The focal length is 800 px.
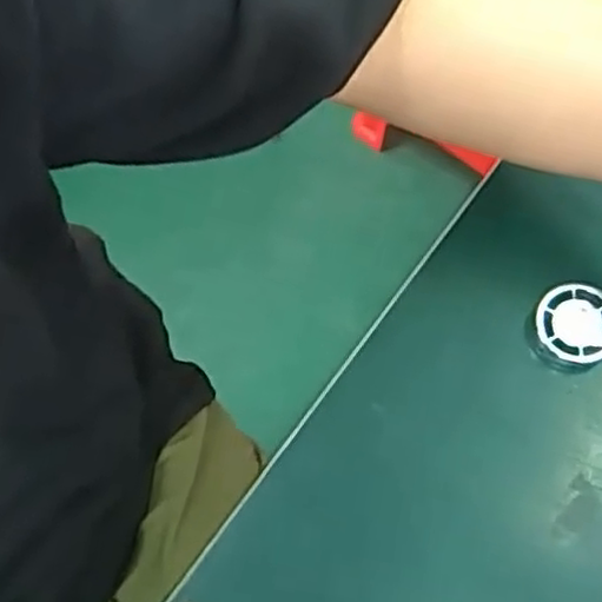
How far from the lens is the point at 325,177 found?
1355 millimetres

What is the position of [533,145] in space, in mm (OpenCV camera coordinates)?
(100, -66, 341)

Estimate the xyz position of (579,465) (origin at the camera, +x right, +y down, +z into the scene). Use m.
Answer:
(0.127, 0.075, 0.347)

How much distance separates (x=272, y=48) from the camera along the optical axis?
12.02 inches

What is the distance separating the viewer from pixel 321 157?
4.507 feet

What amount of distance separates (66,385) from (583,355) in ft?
0.856

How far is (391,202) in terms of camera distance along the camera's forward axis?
1.305m

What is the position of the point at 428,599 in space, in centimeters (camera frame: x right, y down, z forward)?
(7.6, 17.8, 45.5)

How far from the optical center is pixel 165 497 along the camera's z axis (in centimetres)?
47.7

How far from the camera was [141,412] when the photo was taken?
44.1 cm

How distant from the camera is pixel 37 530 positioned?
1.329ft

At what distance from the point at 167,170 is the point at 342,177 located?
0.286m

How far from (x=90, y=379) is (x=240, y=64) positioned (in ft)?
0.662

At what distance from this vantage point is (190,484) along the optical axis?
0.480 metres

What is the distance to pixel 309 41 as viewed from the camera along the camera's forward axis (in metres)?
0.308
